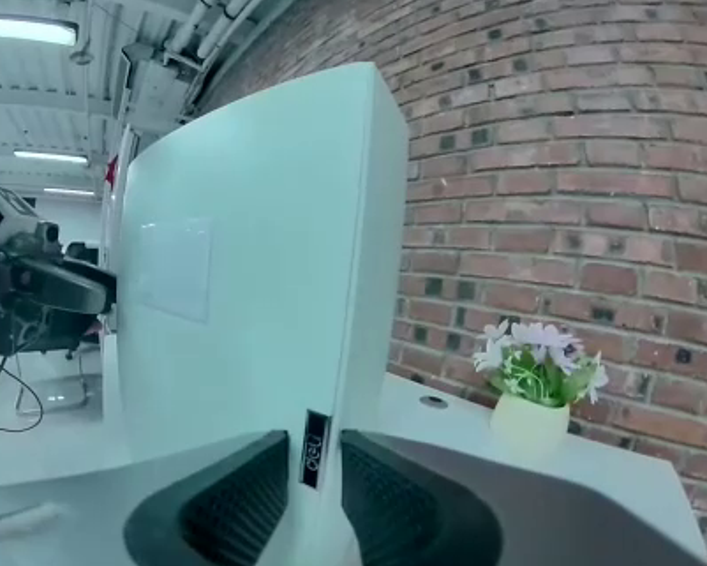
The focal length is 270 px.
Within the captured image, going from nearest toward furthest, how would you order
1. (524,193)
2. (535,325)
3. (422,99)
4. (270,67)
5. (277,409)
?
1. (277,409)
2. (535,325)
3. (524,193)
4. (422,99)
5. (270,67)

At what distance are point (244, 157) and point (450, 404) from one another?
1.833 ft

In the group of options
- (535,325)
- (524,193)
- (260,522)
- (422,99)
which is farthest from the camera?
(422,99)

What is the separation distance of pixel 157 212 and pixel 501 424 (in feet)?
1.732

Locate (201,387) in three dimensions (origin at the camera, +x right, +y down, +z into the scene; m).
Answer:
(-0.077, 0.054, 0.117)

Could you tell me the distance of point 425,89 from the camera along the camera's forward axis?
658 millimetres

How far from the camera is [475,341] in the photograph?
1.861ft

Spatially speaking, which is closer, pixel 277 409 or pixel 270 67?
pixel 277 409

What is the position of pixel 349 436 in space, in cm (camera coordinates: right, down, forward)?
(0.0, 6.2, 9.8)

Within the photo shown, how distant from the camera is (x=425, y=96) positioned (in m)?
0.659

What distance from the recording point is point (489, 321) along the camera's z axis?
1.810 ft

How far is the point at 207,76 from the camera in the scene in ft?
6.692

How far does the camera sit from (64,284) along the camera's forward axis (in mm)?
142

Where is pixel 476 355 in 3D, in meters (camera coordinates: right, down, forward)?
(0.214, 0.121, 0.440)

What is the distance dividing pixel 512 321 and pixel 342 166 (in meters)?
0.547

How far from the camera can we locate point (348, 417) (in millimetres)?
104

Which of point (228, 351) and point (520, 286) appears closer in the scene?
point (228, 351)

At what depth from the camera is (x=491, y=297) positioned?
55.3cm

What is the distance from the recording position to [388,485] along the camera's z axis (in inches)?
2.90

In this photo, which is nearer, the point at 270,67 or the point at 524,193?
the point at 524,193

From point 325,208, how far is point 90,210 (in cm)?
529.9

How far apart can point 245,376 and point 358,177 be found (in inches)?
3.88

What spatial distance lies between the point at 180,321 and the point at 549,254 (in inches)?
23.78
